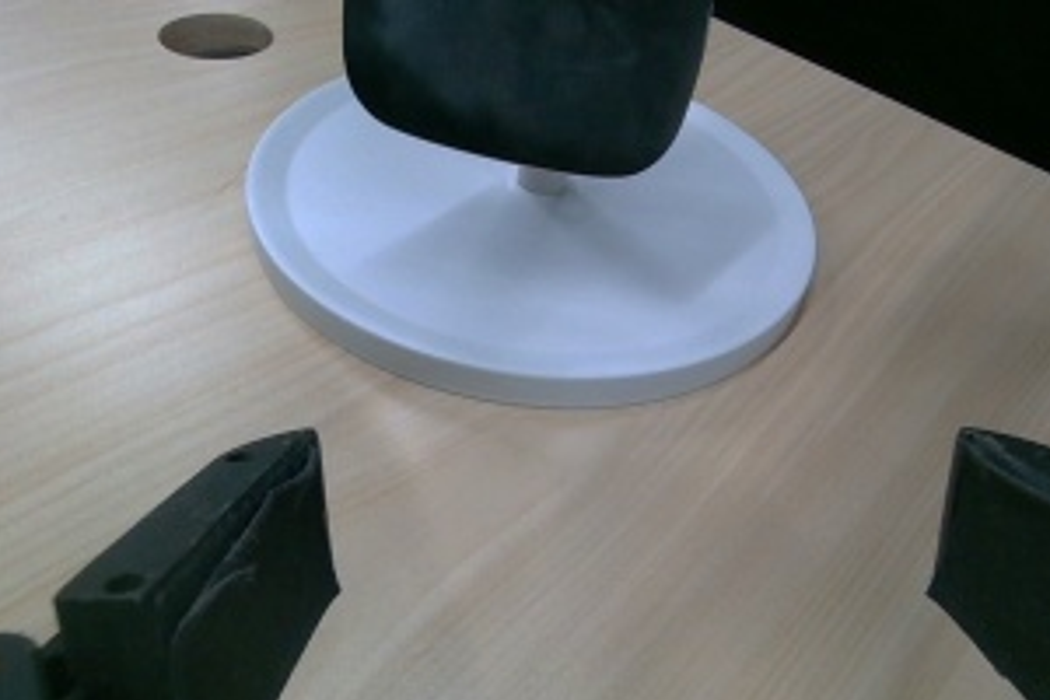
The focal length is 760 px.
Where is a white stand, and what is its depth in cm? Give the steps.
Location: (537, 288)
Edges: (252, 230), (811, 269)
Span in pixels = sqrt((811 - 252)^2 + (269 - 230)^2) = 560 px
Actual span: about 19.0 cm
Depth = focal length * actual span / span in pixels = 760 * 19.0 / 560 = 25.8 cm
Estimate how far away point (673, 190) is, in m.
0.29
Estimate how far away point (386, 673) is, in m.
0.17
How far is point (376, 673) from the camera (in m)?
0.17
